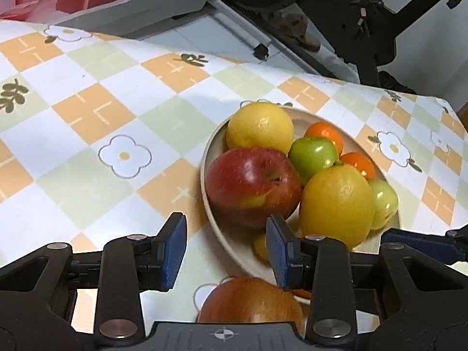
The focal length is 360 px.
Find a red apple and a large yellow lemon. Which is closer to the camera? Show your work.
Red apple: pixel (250, 183), depth ≈ 23.4 cm
Large yellow lemon: pixel (260, 124), depth ≈ 28.3 cm
Depths: 23.4 < 28.3
Answer: red apple
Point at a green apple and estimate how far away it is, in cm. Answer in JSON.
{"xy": [311, 155], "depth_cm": 29.3}
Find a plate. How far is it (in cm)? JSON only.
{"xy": [236, 240], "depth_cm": 25.6}
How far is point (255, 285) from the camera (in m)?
0.196
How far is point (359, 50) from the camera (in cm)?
117.5
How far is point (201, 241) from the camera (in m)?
0.259
